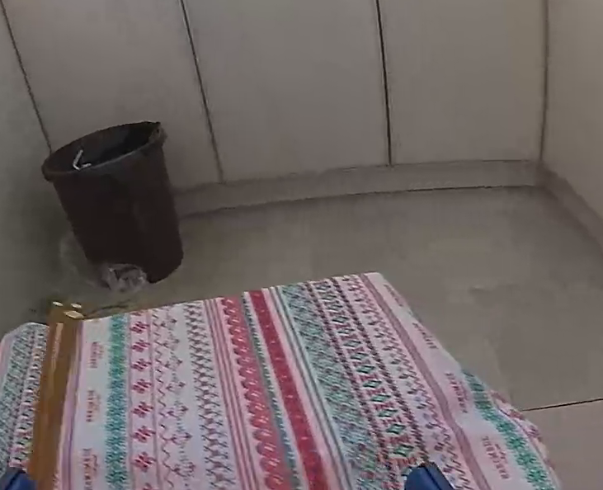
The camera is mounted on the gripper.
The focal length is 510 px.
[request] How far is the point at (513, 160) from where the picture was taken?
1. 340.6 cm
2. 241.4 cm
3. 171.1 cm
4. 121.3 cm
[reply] 4
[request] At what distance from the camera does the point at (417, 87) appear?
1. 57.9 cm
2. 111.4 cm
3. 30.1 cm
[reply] 2
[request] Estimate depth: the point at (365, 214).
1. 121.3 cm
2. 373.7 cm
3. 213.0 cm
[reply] 1
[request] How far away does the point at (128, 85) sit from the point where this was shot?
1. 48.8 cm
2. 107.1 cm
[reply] 2
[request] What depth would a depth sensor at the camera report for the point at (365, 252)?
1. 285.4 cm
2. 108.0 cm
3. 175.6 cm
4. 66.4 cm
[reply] 2
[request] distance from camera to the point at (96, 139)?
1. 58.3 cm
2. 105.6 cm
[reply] 2
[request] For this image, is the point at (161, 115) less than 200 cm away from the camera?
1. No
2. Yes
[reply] 2
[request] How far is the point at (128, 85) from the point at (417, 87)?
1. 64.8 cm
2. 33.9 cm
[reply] 1
